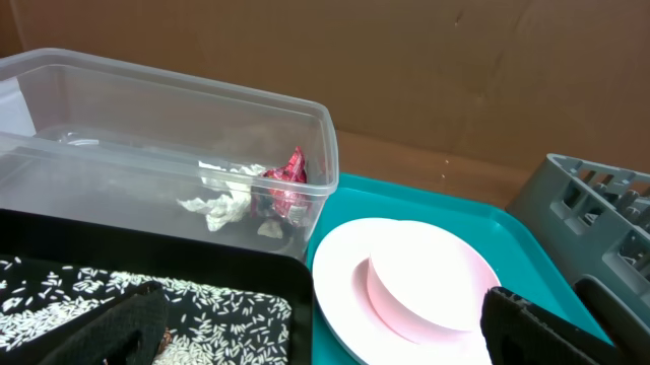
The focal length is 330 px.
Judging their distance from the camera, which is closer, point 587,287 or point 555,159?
point 587,287

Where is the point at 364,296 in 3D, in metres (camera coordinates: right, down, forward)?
(0.033, 0.100, 0.291)

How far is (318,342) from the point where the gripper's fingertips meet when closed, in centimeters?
18.8

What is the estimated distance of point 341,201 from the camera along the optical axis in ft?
1.396

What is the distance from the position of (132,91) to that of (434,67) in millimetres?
461

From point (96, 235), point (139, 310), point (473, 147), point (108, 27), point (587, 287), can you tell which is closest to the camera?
point (139, 310)

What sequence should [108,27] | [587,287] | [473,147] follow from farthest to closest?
[473,147], [108,27], [587,287]

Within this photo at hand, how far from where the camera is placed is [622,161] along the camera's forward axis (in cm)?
67.8

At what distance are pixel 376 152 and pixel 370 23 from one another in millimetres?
210

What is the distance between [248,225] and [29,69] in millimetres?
259

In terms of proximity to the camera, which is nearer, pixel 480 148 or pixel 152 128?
pixel 152 128

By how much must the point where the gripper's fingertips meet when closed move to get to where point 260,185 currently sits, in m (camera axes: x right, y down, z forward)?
(-0.048, -0.033, 0.148)

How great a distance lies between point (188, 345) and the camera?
23.1 cm

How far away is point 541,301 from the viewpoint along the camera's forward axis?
36.2 centimetres

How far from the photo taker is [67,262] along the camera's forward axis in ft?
0.853

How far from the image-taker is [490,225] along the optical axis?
0.468 metres

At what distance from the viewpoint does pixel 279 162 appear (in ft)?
1.401

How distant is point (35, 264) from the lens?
0.252 m

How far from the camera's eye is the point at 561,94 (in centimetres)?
59.9

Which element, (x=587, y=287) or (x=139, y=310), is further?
(x=587, y=287)

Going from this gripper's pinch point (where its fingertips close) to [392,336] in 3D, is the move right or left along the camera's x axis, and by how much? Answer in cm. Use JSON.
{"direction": "right", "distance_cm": 5.5}

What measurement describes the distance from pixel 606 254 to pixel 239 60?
579mm

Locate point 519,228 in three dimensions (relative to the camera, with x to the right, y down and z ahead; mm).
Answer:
(271, 63, 461)

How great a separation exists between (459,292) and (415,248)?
0.052 metres

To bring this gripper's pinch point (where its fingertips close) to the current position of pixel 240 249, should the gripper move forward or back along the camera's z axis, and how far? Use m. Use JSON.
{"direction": "forward", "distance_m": 0.166}

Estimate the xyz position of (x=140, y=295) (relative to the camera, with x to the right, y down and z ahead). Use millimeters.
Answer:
(-47, 28, 83)

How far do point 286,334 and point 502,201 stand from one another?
0.445 meters
